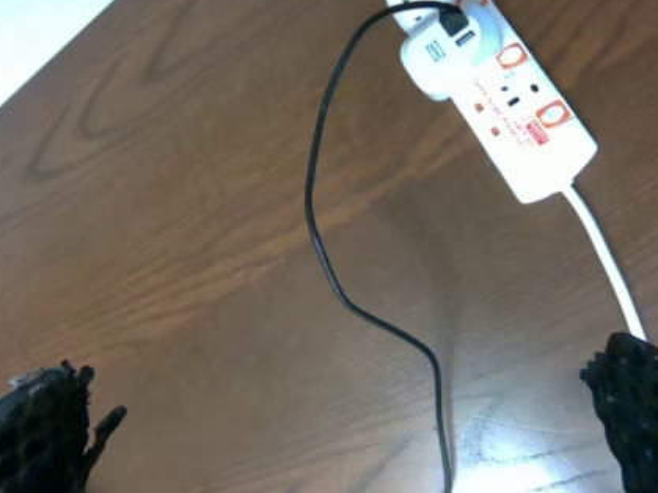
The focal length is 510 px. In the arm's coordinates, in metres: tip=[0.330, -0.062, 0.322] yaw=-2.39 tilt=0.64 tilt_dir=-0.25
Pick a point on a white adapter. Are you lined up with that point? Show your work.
White adapter: at (473, 68)
Where the gripper would land if lowered straight down: (485, 291)
Gap right in the picture ~ 0.001 m
Gap up in the picture ~ 0.162 m
Picture right, in the arm's axes = (cos(yaw), sin(yaw)) = (cos(-2.39), sin(-2.39)) = (-0.731, -0.683)
Picture up, in the arm's axes = (-sin(yaw), cos(yaw)) = (0.683, -0.731)
Move = gap right * picture right + gap up * picture up = 0.001 * (-0.731, -0.683) + 0.162 * (0.683, -0.731) = (0.110, -0.119) m
Goal = tip + move = (0.330, -0.062) + (0.110, -0.119) = (0.440, -0.181) m
Distance to move = sqrt(0.110**2 + (-0.119)**2) = 0.162 m
Lined up (within 0.02 m)? 0.162 >= 0.02, so no
